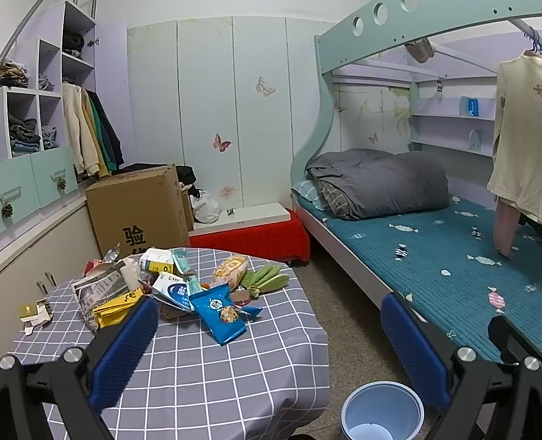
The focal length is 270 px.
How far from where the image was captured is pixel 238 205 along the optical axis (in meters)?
2.03

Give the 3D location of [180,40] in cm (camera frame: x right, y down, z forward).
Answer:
(-64.0, -127.8, 154.4)

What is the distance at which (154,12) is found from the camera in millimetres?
1420

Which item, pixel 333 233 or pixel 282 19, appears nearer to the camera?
pixel 333 233

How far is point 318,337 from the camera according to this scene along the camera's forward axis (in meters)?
0.37

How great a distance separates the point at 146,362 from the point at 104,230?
1.08 meters

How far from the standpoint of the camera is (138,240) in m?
1.23

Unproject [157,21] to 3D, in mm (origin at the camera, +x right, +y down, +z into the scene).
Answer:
(-821, -1441, 1454)

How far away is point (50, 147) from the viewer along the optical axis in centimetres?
96.6

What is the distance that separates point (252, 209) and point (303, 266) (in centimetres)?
56.1

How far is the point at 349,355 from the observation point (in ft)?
3.63

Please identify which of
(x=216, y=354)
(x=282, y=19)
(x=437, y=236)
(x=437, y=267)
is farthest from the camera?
(x=282, y=19)

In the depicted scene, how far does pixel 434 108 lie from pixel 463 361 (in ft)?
7.85

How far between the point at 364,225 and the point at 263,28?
1.57m

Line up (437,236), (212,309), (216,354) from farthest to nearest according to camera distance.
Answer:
1. (437,236)
2. (212,309)
3. (216,354)

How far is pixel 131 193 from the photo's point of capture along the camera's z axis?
1.15 m

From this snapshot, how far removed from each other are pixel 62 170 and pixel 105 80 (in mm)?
836

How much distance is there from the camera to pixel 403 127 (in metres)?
2.10

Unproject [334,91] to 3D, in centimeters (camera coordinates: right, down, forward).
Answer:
(49.1, -99.5, 189.2)

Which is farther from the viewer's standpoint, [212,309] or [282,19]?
[282,19]

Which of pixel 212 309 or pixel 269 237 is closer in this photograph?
pixel 212 309

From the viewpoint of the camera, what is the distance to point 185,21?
59.12 inches

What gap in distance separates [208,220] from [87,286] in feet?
4.55
